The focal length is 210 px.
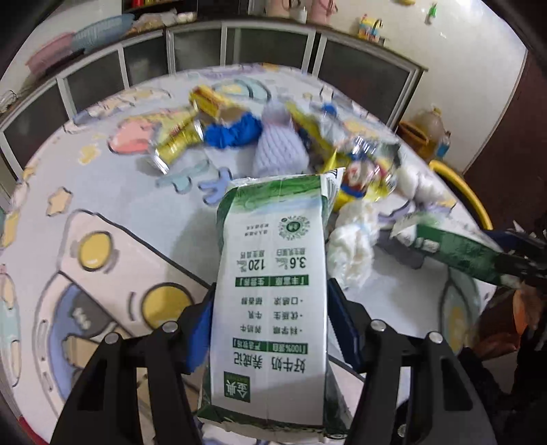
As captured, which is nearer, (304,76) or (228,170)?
(228,170)

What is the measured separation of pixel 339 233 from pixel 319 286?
91 mm

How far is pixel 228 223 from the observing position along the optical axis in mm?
116

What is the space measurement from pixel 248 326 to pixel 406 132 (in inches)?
60.35

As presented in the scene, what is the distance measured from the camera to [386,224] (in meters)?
0.22

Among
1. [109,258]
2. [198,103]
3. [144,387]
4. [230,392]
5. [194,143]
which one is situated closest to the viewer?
[230,392]

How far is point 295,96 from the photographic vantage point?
0.39 metres

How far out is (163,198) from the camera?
0.642 feet

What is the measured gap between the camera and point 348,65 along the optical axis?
91.5 cm

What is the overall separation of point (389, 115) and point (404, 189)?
4.062ft

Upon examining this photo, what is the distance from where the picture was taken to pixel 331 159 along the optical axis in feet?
0.69

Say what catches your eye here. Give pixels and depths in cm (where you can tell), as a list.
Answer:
- blue rag [232,131]: 24.8 cm
- crumpled white tissue [348,250]: 15.7 cm
- lavender foam net [279,150]
- white-and-green milk carton [270,260]: 9.6 cm

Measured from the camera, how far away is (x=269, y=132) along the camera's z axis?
0.711 ft

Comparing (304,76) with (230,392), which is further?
(304,76)

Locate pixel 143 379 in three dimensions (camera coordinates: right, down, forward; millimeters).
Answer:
(-99, 110, 106)

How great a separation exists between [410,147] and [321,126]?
138.5 centimetres

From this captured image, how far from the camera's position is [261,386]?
0.07 m

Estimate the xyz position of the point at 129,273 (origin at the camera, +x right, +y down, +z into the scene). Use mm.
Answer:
(-124, 35, 148)
